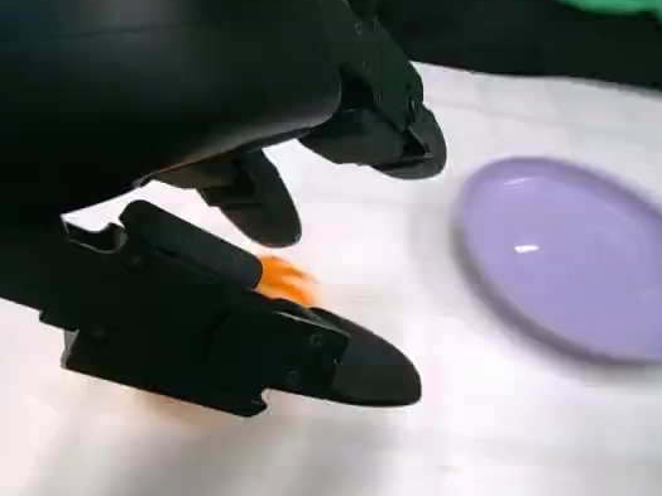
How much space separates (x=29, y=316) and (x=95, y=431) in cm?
8.2

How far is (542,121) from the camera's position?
0.53 m

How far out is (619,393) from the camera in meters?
0.31

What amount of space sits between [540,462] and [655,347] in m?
0.13

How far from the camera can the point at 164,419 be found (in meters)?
0.26

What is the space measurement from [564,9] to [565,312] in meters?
0.41

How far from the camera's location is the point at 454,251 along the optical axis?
37.2 centimetres

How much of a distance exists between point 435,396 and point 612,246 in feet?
0.72

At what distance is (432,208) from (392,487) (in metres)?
0.22

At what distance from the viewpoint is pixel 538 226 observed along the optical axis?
40.0 cm

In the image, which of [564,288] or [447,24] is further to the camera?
[447,24]

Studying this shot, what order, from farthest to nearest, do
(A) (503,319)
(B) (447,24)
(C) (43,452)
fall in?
(B) (447,24), (A) (503,319), (C) (43,452)

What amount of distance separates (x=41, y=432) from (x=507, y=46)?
58.6 centimetres

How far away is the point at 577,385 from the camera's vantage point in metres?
0.31

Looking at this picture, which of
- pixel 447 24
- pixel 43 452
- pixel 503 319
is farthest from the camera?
pixel 447 24

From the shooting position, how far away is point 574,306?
35.0 cm

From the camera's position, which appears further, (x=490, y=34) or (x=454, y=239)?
(x=490, y=34)

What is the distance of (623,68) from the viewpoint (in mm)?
613

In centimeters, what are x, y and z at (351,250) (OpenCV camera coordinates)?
(1.5, 0.2, 35.4)

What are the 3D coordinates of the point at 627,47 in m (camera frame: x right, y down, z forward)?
(0.367, -0.251, 0.597)

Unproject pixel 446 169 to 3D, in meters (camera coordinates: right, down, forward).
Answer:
(0.103, -0.070, 0.441)

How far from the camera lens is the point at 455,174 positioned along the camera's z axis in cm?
43.8
